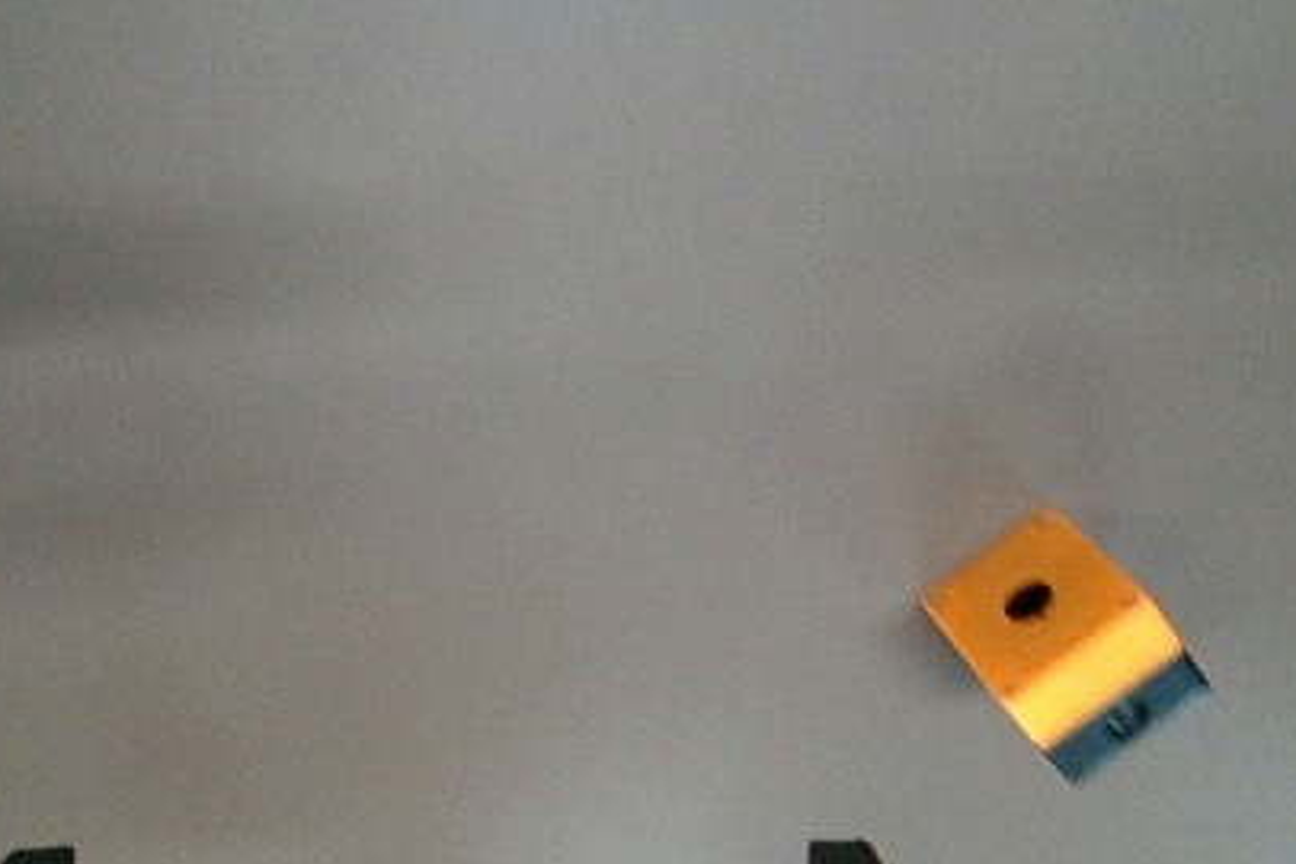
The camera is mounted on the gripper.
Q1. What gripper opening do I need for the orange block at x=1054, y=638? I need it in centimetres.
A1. 9.6 centimetres

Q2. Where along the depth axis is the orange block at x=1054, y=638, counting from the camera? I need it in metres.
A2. 0.499 metres

